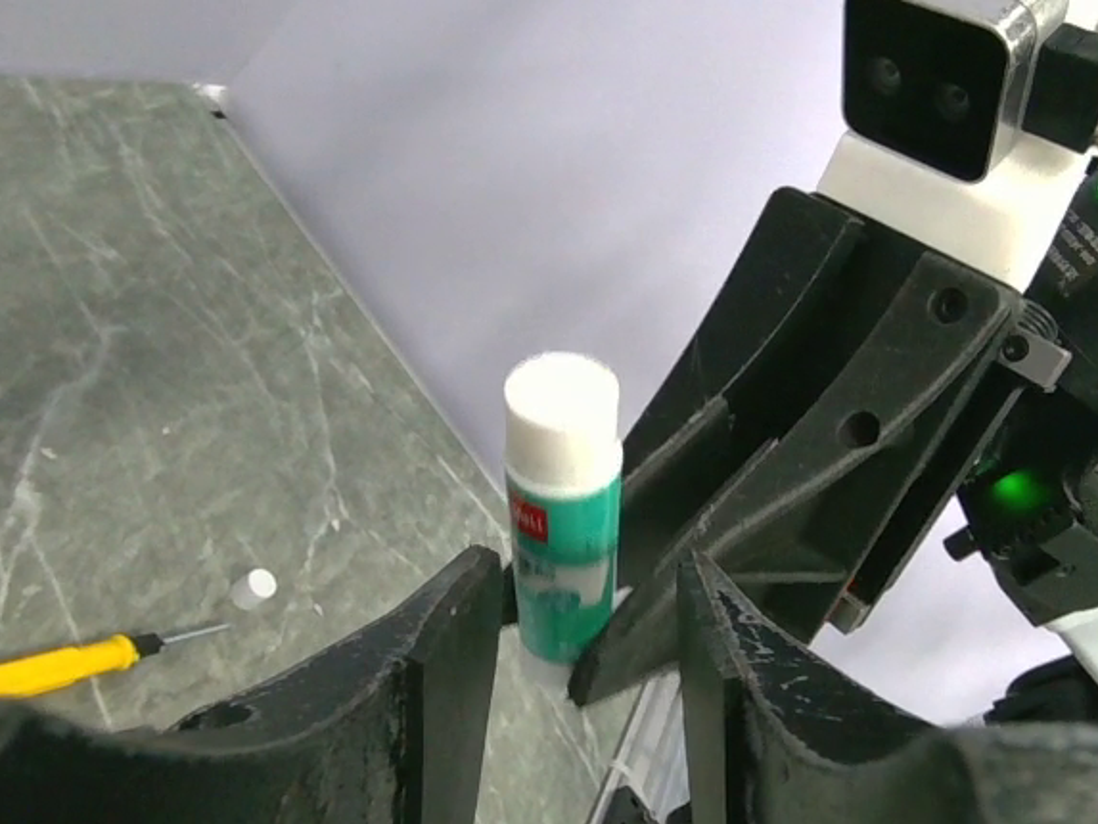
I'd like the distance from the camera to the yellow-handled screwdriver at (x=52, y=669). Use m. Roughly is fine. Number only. 0.40
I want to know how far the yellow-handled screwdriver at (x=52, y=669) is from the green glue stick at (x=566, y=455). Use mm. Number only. 409
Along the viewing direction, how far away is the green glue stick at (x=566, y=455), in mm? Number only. 117
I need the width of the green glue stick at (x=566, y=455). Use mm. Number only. 17
